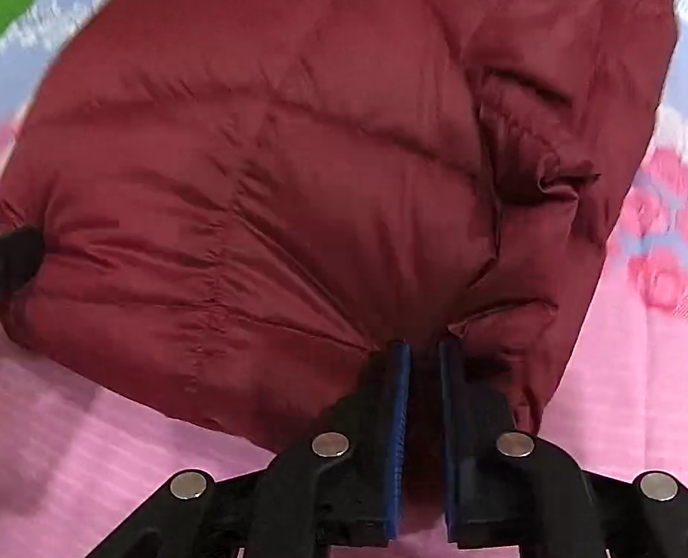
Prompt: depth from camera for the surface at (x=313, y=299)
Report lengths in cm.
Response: about 10.9cm

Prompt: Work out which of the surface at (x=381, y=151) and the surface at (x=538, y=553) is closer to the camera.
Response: the surface at (x=538, y=553)

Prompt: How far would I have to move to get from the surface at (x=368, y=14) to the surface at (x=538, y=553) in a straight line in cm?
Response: about 13.0cm

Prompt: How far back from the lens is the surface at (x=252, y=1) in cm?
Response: about 12.5cm

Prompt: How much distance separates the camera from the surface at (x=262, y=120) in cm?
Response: about 11.0cm

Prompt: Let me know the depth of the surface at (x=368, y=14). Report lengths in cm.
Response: about 11.4cm

